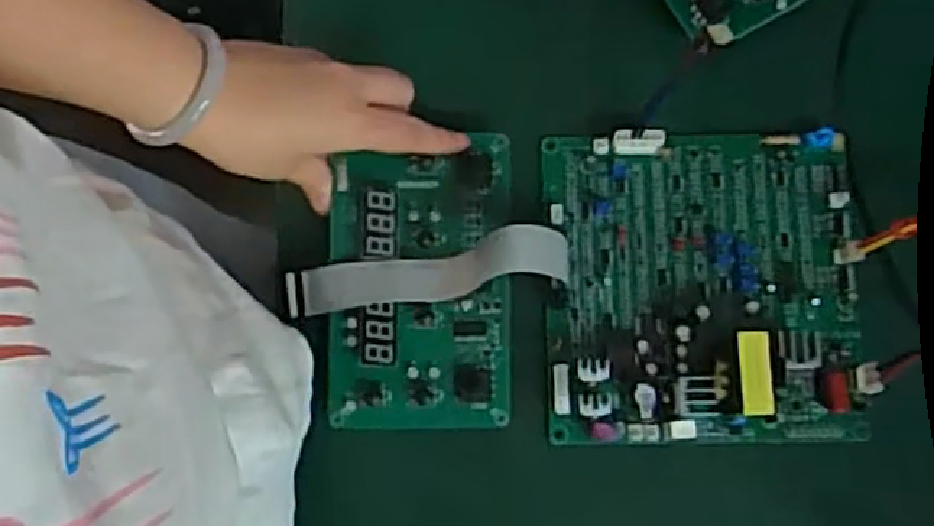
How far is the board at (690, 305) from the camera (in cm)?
53.3
